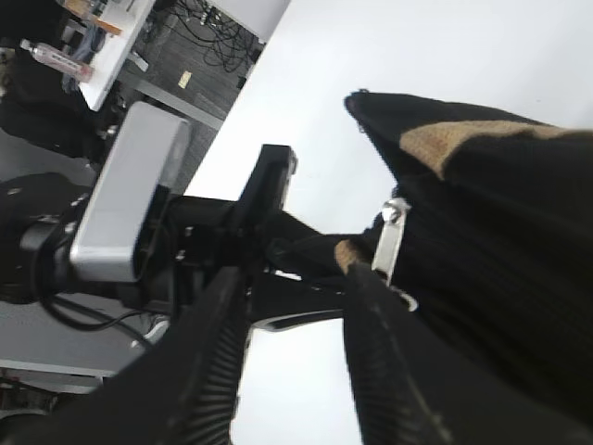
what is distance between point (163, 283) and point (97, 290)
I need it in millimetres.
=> About 26 millimetres
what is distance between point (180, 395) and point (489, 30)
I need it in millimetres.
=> About 352 millimetres
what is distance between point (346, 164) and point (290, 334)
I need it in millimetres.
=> About 159 millimetres
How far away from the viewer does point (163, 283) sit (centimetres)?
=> About 19.4 centimetres
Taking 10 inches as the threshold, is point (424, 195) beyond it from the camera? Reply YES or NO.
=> NO
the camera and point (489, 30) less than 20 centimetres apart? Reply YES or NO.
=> NO
